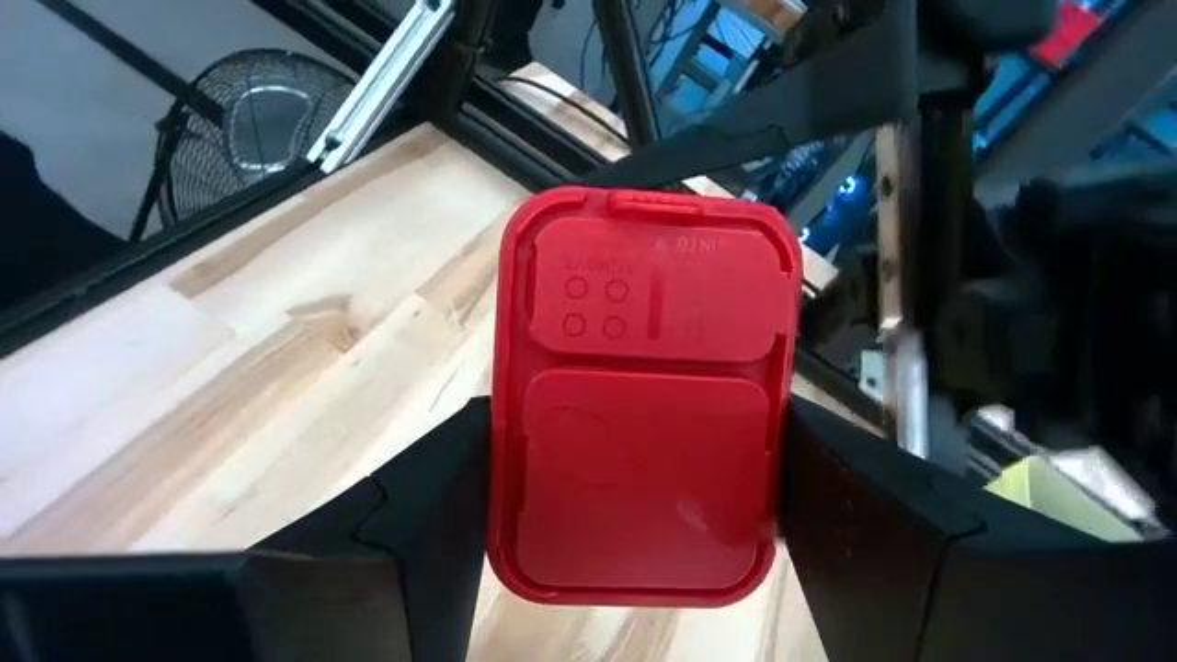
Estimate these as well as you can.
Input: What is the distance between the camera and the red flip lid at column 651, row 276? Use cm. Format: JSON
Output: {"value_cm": 9.4}
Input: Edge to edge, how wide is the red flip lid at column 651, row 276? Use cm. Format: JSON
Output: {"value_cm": 4.7}
